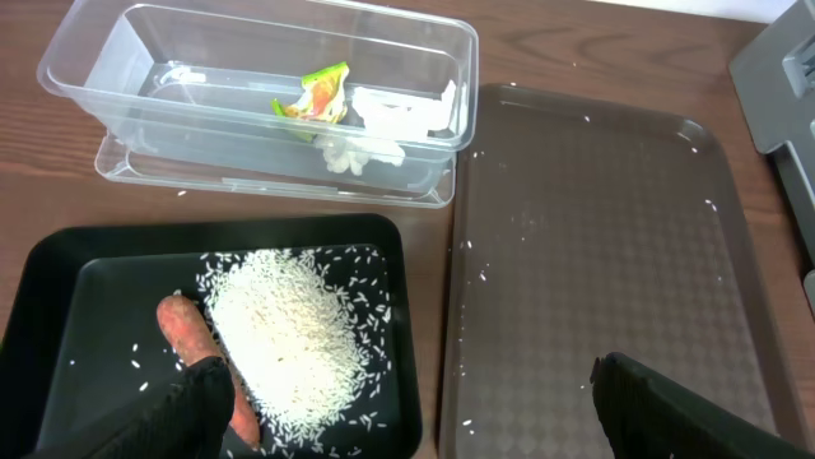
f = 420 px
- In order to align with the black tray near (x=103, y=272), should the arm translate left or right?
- That's left.
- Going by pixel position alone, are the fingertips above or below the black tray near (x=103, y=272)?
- The fingertips appear below the black tray near (x=103, y=272) in the 2D image.
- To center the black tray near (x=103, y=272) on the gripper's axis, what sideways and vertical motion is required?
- It's 9.8 in to the left and 4.2 in down.
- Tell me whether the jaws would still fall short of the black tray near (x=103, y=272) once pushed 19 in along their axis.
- nope
